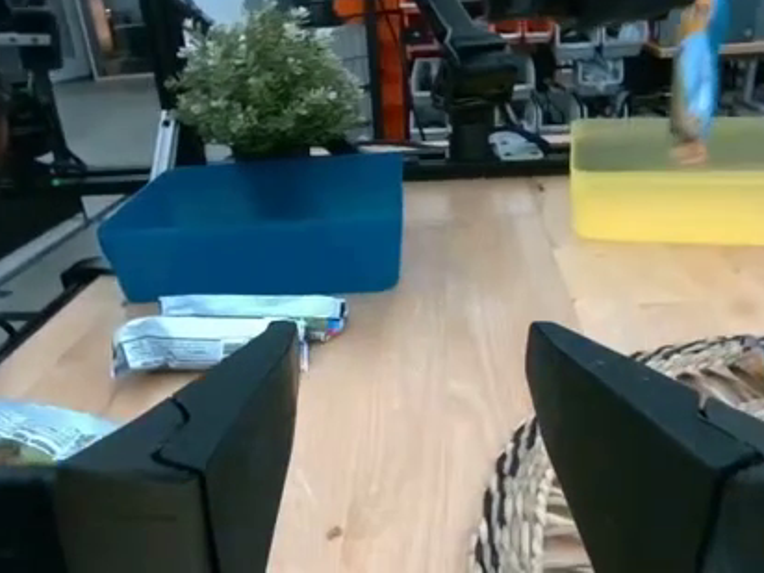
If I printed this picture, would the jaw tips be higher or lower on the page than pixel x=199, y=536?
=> higher
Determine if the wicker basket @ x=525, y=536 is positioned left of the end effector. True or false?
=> false
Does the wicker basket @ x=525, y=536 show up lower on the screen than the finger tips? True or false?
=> true
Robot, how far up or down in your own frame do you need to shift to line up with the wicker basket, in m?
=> down: 0.150
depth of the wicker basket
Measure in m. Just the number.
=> 0.251
